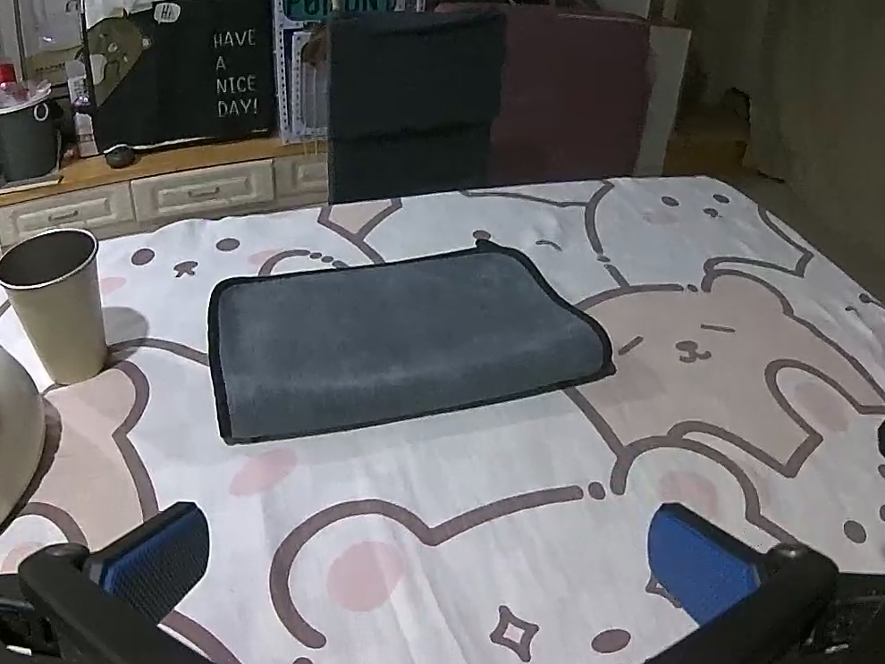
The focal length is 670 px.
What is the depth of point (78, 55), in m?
1.912
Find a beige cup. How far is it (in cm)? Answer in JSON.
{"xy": [60, 301], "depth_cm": 42.6}
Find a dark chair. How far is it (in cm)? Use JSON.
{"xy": [413, 105], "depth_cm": 128.1}
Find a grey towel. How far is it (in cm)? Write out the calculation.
Location: (395, 341)
Opposite edges: (210, 366), (582, 310)
Apparent size = √((582 - 210)² + (366 - 310)²) = 376 px
Physical size ≈ 30.3 cm
Distance from the camera = focal length × physical size / apparent size = 670 × 30.3 / 376 = 54.0 cm
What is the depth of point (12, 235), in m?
1.918
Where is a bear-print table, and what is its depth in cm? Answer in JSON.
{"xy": [520, 507], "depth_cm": 42.0}
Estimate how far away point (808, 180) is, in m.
2.629
